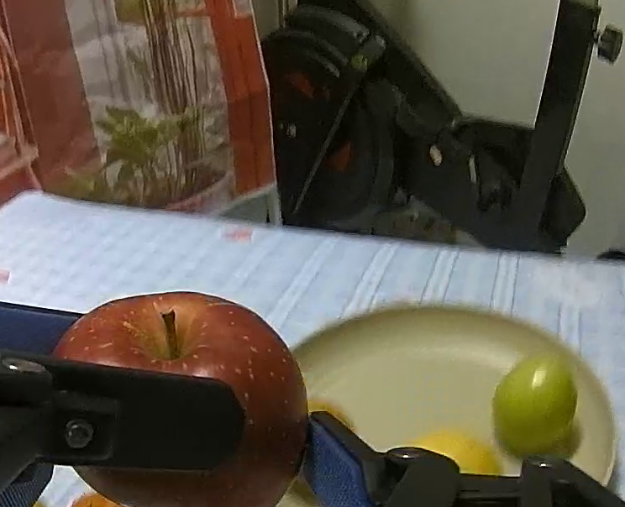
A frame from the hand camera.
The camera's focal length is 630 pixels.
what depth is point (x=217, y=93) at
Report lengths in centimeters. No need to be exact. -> 121 cm.
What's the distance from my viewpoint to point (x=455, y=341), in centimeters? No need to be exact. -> 38 cm.
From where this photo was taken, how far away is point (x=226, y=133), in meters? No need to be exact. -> 1.25 m.
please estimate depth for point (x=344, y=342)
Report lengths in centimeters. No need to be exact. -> 38 cm.
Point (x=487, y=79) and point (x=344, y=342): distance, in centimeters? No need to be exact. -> 110 cm.
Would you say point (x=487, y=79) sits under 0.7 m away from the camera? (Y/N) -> N.
